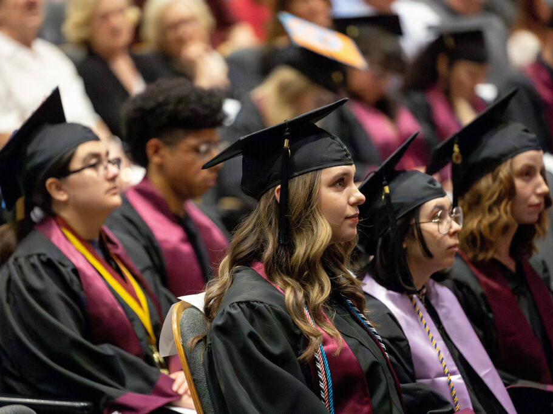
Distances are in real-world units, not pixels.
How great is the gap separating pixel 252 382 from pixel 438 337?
1.67 meters

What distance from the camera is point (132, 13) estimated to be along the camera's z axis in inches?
474

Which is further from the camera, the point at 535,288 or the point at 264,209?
the point at 535,288

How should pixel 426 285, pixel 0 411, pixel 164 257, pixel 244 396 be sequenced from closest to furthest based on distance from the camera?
pixel 244 396, pixel 0 411, pixel 426 285, pixel 164 257

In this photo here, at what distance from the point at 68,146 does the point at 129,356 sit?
962mm

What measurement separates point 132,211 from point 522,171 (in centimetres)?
215

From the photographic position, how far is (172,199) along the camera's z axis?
769cm

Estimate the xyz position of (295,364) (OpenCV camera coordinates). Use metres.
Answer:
(0.05, 0.44, 3.98)

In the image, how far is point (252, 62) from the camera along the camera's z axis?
12.3 metres

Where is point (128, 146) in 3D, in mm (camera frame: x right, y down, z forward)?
(-807, -327, 7857)

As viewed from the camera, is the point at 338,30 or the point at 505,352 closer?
the point at 505,352

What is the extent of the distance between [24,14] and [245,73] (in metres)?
3.46

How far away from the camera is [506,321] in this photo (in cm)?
600

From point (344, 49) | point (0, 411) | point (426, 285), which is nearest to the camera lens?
point (0, 411)

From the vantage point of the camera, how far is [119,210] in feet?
24.4

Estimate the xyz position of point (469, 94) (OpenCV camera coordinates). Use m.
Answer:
(1.60, -0.93, 11.97)

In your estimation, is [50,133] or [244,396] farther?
[50,133]

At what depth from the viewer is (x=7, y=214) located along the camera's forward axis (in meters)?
6.14

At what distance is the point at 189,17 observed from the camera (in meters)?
11.1

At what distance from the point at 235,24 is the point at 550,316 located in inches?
316

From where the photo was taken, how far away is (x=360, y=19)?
11354mm

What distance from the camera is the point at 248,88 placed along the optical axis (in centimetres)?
1226

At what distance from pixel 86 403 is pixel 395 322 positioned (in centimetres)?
113
